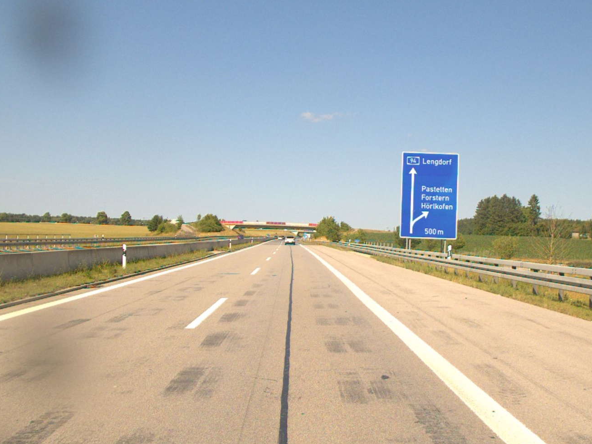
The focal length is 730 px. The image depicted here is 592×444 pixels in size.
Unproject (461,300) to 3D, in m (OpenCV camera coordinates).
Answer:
(4.25, 1.91, 18.69)

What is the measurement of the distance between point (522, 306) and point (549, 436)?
1158cm

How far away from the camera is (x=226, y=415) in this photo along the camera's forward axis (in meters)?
6.44

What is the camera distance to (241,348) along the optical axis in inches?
404

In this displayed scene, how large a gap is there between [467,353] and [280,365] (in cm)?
274

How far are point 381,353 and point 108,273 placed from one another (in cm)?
1971

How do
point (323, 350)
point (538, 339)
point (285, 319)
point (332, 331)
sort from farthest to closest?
1. point (285, 319)
2. point (332, 331)
3. point (538, 339)
4. point (323, 350)

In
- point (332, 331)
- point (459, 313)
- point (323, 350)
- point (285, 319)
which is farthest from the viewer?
point (459, 313)

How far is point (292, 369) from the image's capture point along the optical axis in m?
8.78

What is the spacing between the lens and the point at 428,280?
26567 millimetres

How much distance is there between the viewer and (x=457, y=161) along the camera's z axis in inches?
1967

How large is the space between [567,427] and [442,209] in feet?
146

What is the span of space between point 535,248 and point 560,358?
2186 inches

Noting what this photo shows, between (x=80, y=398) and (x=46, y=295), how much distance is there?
12.9 meters

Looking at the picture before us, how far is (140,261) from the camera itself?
119ft

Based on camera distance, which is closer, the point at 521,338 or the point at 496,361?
the point at 496,361

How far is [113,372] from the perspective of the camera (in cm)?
857

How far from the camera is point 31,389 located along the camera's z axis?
7.55 metres

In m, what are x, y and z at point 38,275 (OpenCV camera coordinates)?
(-7.78, 1.53, 22.34)

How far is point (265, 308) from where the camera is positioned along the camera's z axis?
16284mm

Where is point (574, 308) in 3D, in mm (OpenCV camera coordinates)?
(6131, 1811, 15904)

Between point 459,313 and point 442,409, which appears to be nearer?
point 442,409

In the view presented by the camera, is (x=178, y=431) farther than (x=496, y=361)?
No
